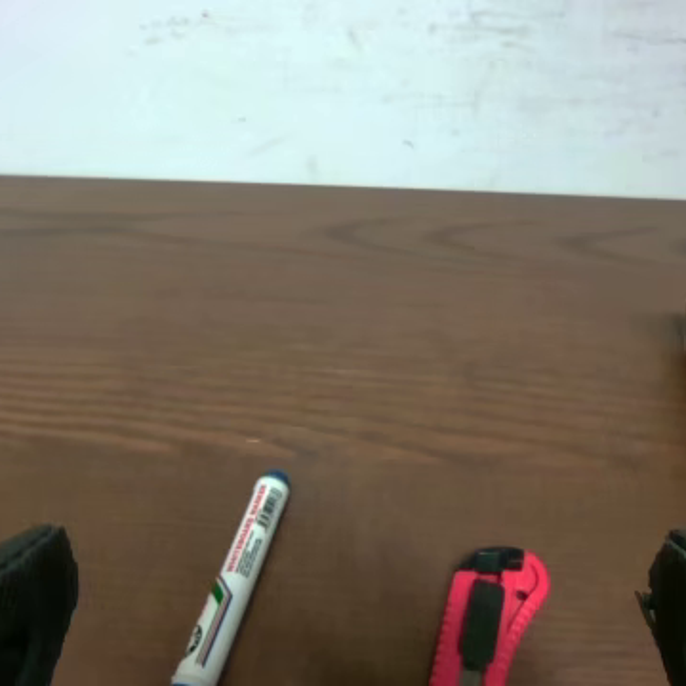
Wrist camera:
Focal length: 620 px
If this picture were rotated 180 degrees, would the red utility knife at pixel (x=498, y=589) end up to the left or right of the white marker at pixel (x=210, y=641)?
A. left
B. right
A. left
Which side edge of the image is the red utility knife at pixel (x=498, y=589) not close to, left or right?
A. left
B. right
A. left
